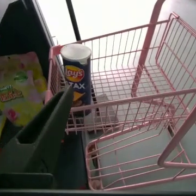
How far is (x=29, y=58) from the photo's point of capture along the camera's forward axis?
65.8cm

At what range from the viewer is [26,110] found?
2.109 feet

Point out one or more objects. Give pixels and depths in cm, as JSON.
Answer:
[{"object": "white lid", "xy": [76, 51], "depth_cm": 41.5}]

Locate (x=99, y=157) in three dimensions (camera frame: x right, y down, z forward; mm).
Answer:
(10, 355, 1074)

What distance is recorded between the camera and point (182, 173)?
93.7 cm

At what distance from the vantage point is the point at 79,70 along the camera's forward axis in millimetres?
422

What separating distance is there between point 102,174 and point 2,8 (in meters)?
0.873

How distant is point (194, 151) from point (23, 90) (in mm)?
1010

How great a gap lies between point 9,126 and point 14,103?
0.120 m

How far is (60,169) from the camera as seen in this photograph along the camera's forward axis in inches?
37.33

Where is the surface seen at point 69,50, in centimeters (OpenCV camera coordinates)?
(-6.2, -10.8, 41.9)

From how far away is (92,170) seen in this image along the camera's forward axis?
95.2 centimetres

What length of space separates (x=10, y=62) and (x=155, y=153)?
88.9 cm

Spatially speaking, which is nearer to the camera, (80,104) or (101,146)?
(80,104)

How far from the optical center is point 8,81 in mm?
596

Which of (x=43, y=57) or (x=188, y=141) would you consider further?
(x=188, y=141)

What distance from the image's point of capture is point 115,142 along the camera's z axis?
110.8 cm

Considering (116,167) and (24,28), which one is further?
(116,167)
